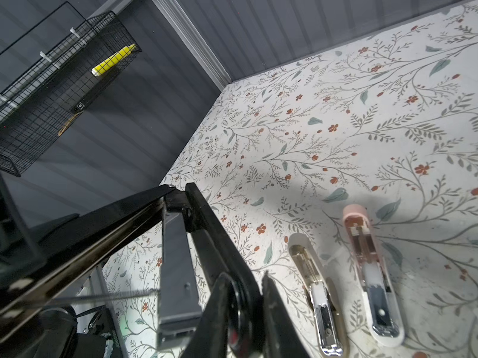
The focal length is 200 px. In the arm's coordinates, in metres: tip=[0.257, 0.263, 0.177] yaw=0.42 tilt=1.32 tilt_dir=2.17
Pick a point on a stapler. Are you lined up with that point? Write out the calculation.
Stapler: at (379, 299)
Going straight down, the gripper lands at: (244, 288)
Error right in the picture ≈ 0.046 m
Error up in the picture ≈ 0.021 m (as if seen from straight overhead; perspective puts the point's pixel below the landing spot)
Picture right, in the arm's axes = (cos(yaw), sin(yaw)) = (cos(0.42), sin(0.42)) = (0.913, 0.408)
Picture up, in the arm's axes = (-sin(yaw), cos(yaw)) = (-0.408, 0.913)
Move = error right × picture right + error up × picture up = 0.046 × (0.913, 0.408) + 0.021 × (-0.408, 0.913) = (0.033, 0.038) m
Target = tip + move = (0.257, 0.263) + (0.033, 0.038) = (0.290, 0.301) m
Length of the move = √(0.033² + 0.038²) = 0.050 m
Lined up (within 0.02 m)? 0.050 ≥ 0.02, so no
